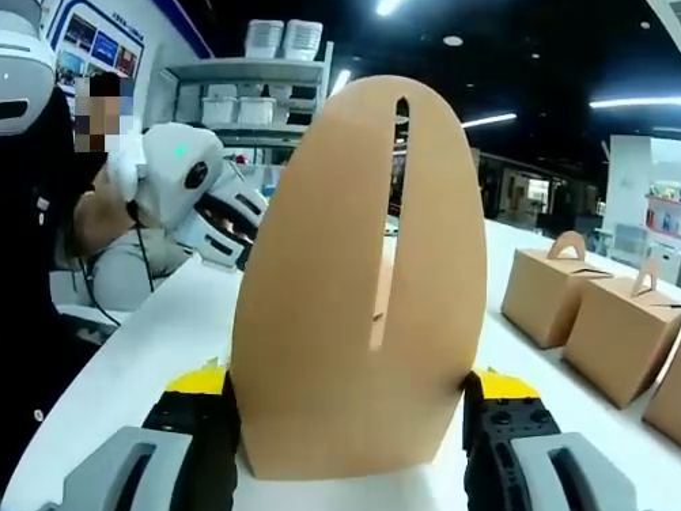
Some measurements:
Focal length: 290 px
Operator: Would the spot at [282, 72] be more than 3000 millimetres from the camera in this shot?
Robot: no
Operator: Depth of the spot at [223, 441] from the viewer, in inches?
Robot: 2.9 inches
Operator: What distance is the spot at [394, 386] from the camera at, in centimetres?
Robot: 9.7 centimetres
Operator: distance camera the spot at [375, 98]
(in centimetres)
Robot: 8.0 centimetres
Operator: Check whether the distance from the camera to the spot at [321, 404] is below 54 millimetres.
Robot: no
